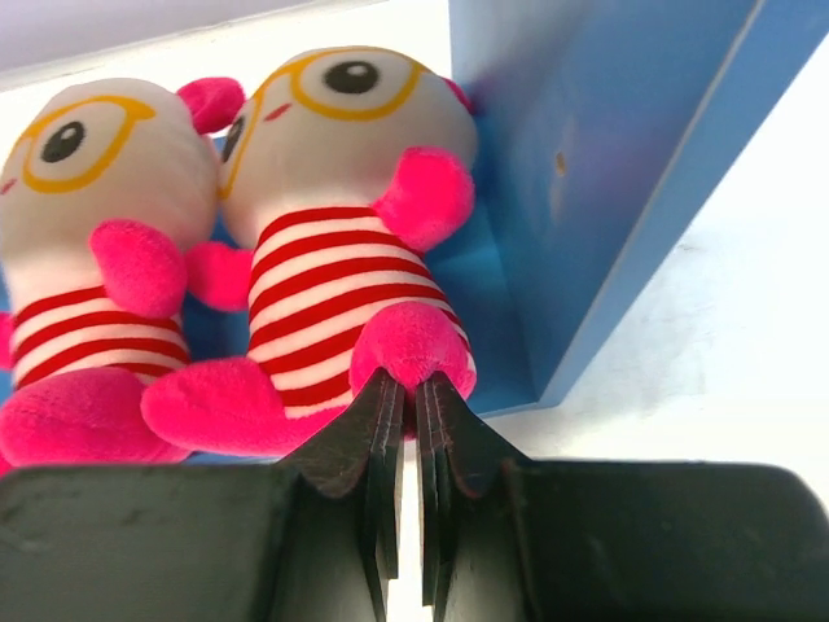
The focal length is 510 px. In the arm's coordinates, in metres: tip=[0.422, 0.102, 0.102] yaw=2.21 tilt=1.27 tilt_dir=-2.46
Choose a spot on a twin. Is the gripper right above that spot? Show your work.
Twin: at (338, 178)
Spot straight below the gripper: (401, 373)
Gap right in the image ≈ -0.026 m
Gap up in the image ≈ 0.077 m
Image right, in the arm's axes = (cos(yaw), sin(yaw)) = (cos(2.21), sin(2.21)) = (-0.597, 0.803)
Image up, in the arm's axes = (-sin(yaw), cos(yaw)) = (-0.803, -0.597)
Move = gap right × image right + gap up × image up = -0.026 × (-0.597, 0.803) + 0.077 × (-0.803, -0.597) = (-0.046, -0.067) m
Target = tip + move = (0.422, 0.102) + (-0.046, -0.067) = (0.376, 0.035) m
Distance to move = √((-0.046)² + (-0.067)²) = 0.081 m
Lined up (within 0.02 m)? 0.081 ≥ 0.02, so no
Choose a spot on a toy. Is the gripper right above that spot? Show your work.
Toy: at (350, 154)
Spot straight below the gripper: (401, 373)
Gap right in the image ≈ -0.022 m
Gap up in the image ≈ 0.086 m
Image right, in the arm's axes = (cos(yaw), sin(yaw)) = (cos(2.21), sin(2.21)) = (-0.597, 0.803)
Image up, in the arm's axes = (-sin(yaw), cos(yaw)) = (-0.803, -0.597)
Move = gap right × image right + gap up × image up = -0.022 × (-0.597, 0.803) + 0.086 × (-0.803, -0.597) = (-0.056, -0.069) m
Target = tip + move = (0.422, 0.102) + (-0.056, -0.069) = (0.366, 0.033) m
Distance to move = √((-0.056)² + (-0.069)²) = 0.089 m
Lined up (within 0.02 m)? 0.089 ≥ 0.02, so no
